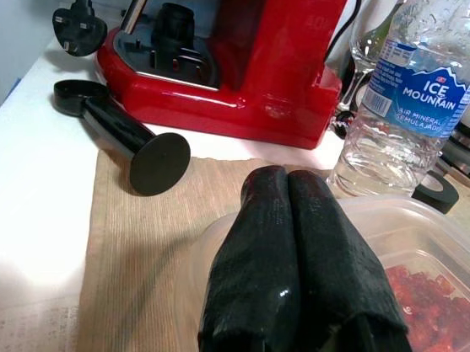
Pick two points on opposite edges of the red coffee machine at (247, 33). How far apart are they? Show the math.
True span: about 17.9 cm
Edges: (127, 14), (327, 46)
Span in the image = sqrt((327 - 127)^2 + (46 - 14)^2) = 203 px
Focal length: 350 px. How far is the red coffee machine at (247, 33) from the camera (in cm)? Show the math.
Depth = focal length * true span / span in the image = 350 * 17.9 / 203 = 30.9 cm
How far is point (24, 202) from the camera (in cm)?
20.1
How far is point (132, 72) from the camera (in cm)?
30.9
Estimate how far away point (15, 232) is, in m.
0.183
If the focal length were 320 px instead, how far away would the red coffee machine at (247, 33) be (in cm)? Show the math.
Depth = focal length * true span / span in the image = 320 * 17.9 / 203 = 28.2 cm
